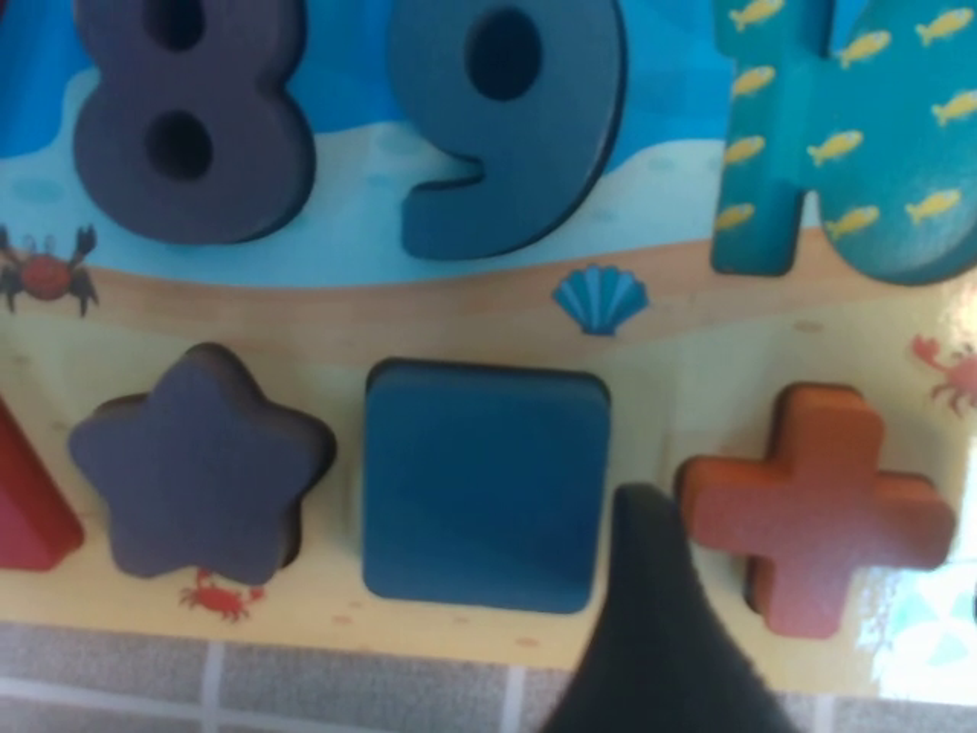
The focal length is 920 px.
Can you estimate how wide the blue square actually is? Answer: 33 millimeters
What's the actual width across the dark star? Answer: 33 millimeters
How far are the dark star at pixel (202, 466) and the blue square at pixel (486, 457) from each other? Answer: 40 millimeters
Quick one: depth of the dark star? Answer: 129 millimeters
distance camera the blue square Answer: 126 millimeters
